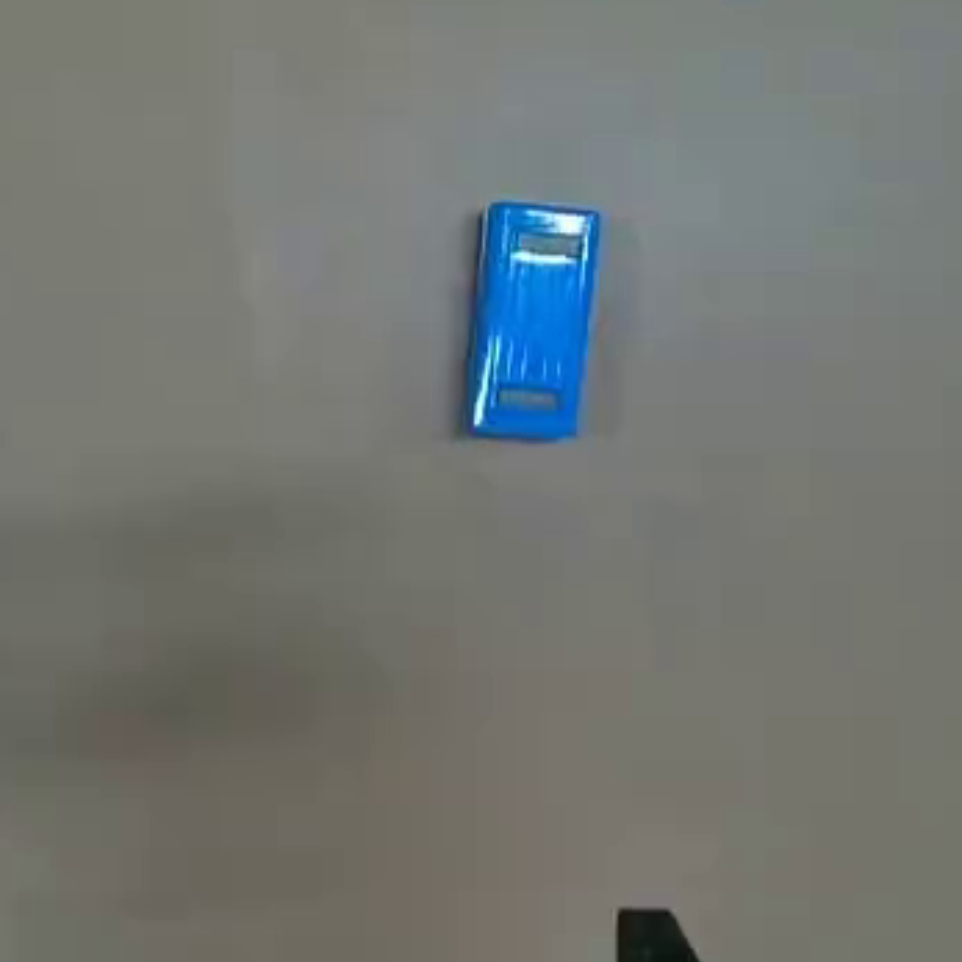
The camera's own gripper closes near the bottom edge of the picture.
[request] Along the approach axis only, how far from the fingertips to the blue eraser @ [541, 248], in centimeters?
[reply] 36.6
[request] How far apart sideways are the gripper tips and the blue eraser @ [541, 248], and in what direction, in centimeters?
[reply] 8.8 to the right
